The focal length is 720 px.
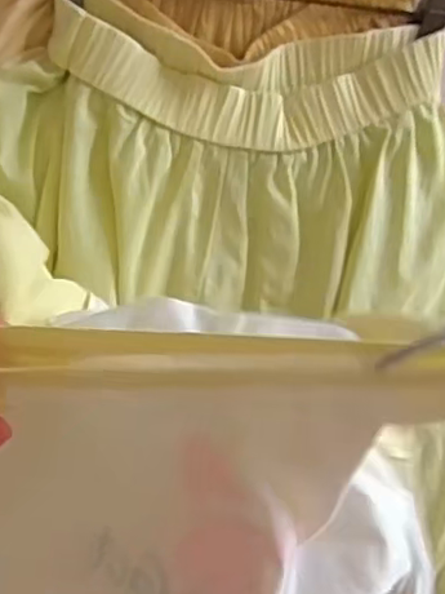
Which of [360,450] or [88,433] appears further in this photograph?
[88,433]

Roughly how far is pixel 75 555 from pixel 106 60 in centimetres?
33.9

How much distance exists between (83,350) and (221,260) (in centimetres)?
18.6

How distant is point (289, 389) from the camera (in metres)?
0.352

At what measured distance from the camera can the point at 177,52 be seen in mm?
503

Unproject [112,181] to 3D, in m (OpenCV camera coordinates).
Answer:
(-0.077, -0.079, 0.498)

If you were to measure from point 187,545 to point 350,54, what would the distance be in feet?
1.158

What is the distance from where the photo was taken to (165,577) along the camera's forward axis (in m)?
0.471

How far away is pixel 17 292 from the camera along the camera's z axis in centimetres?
40.1

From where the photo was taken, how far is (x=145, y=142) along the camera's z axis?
1.642ft

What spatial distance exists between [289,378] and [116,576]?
223 mm

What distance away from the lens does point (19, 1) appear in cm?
49.9

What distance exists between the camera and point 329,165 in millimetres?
526

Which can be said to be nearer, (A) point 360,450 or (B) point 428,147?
(A) point 360,450

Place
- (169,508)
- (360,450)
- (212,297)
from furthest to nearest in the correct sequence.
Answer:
(212,297)
(169,508)
(360,450)

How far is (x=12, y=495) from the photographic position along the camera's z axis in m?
0.473

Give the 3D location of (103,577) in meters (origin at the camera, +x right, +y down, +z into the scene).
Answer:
(-0.082, 0.193, 0.477)

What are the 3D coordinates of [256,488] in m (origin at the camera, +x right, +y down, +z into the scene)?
(0.017, 0.105, 0.392)

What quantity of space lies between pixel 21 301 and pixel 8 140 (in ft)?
0.485

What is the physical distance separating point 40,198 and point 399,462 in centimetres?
32.8

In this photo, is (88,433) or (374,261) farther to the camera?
(374,261)

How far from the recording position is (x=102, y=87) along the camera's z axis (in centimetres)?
49.6

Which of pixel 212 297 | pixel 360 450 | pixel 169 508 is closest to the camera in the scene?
pixel 360 450
